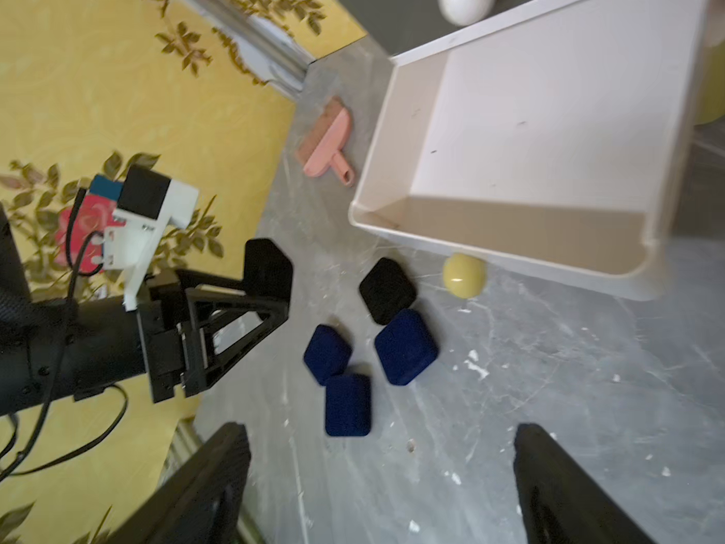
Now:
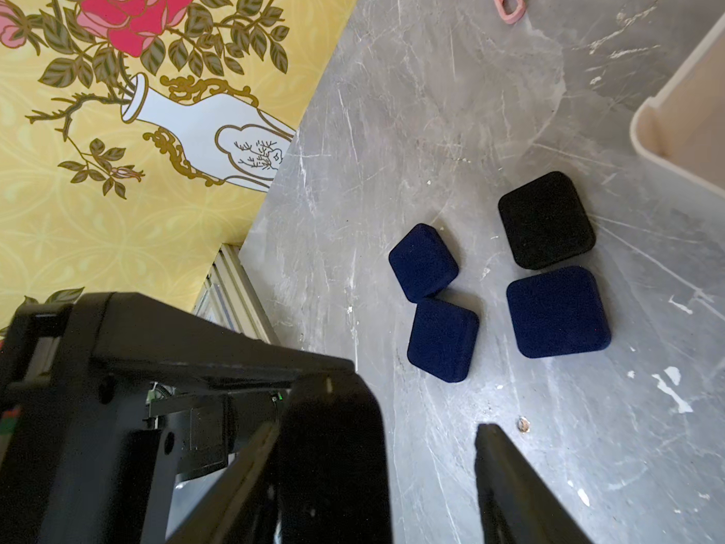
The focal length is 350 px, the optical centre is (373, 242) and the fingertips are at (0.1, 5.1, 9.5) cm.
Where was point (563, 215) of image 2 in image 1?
[389, 281]
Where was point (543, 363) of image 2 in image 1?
[411, 389]
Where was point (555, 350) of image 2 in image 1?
[406, 371]
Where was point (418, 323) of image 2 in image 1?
[329, 400]
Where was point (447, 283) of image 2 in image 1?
[345, 362]
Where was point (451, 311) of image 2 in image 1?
[345, 378]
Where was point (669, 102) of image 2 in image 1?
[365, 199]
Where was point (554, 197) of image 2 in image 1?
[383, 273]
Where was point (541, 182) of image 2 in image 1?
[375, 267]
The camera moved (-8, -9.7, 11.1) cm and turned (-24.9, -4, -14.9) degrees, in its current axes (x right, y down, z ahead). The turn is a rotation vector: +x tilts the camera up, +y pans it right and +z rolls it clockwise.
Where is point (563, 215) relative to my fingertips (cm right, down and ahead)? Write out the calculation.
Same point in image 1: (389, 281)
Lens distortion: small
With the camera's turn undone = (389, 281) rotated by (24.9, 4, 14.9) degrees = (425, 133)
Disparity in x = 425 - 563 = -138 px
Pixels from centre = 425 - 373 = 52 px
Depth = (focal length × move right - pixels from centre × move ahead) / disparity = (350 × (-8) - 52 × 11.1) / (-138) = (-2800 - 577.2) / (-138) = -3377.2 / (-138) = 24.5 cm
Right of the camera = (x - centre x) × depth / focal length = (563 - 373) × 24.5 / 350 = 13.3 cm
Down from the camera = (y - centre y) × depth / focal length = (215 - 242) × 24.5 / 350 = -1.9 cm
From the fingertips = (right, down, depth) - fingertips = (13.3, -1.9, 24.5) - (0.1, 5.1, 9.5) = (13.2, -7.0, 15.0) cm
Would the fingertips close on that exact spot? no
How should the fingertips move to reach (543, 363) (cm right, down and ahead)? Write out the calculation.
Same point in image 1: (411, 389)
Lens distortion: small
With the camera's turn undone = (411, 389) rotated by (24.9, 4, 14.9) degrees = (415, 238)
Disparity in x = 415 - 543 = -128 px
Pixels from centre = 415 - 373 = 42 px
Depth = (focal length × move right - pixels from centre × move ahead) / disparity = (350 × (-8) - 42 × 11.1) / (-128) = (-2800 - 466.2) / (-128) = -3266.2 / (-128) = 25.5 cm
Right of the camera ≈ 12.4 cm
Down from the camera ≈ 8.2 cm
From the fingertips = (right, down, depth) - fingertips = (12.4, 8.2, 25.5) - (0.1, 5.1, 9.5) = (12.3, 3.1, 16.0) cm
Would the fingertips close on that exact spot? no
